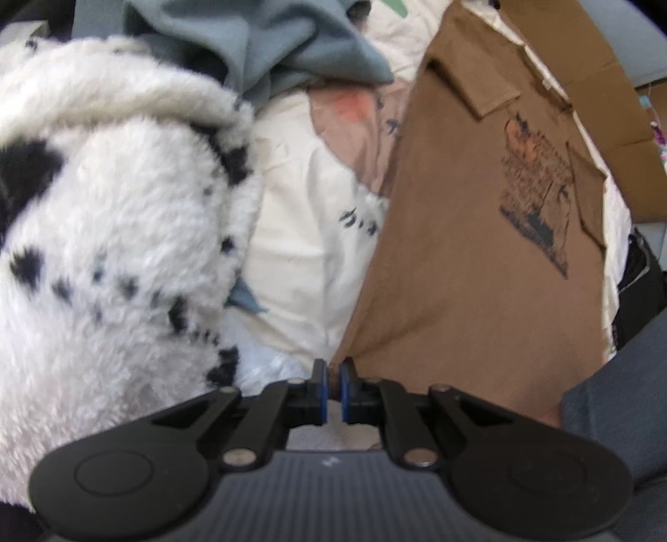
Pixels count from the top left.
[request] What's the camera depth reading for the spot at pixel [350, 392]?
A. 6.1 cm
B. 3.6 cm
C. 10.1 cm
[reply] C. 10.1 cm
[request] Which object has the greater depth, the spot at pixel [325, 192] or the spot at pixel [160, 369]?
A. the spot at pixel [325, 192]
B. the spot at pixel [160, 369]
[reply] A. the spot at pixel [325, 192]
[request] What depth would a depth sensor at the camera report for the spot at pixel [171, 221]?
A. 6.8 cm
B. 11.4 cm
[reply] B. 11.4 cm
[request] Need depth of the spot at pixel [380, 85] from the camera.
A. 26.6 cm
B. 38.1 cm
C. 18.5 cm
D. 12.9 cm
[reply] A. 26.6 cm
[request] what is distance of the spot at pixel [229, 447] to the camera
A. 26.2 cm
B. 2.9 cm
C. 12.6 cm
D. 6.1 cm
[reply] D. 6.1 cm
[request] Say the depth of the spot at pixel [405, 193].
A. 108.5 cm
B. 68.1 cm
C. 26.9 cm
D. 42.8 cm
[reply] C. 26.9 cm
